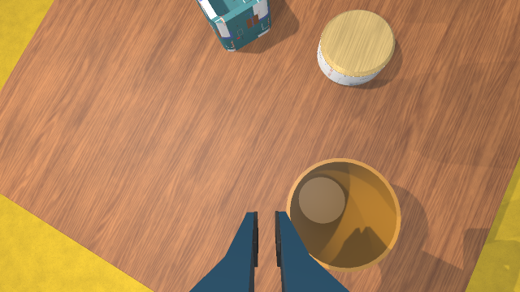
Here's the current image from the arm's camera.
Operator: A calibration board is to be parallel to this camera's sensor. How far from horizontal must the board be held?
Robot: 10°.
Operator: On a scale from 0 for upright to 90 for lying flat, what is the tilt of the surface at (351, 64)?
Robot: 90°.
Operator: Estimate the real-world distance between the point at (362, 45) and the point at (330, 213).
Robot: 0.20 m.
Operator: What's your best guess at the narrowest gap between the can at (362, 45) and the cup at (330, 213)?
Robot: 0.11 m.
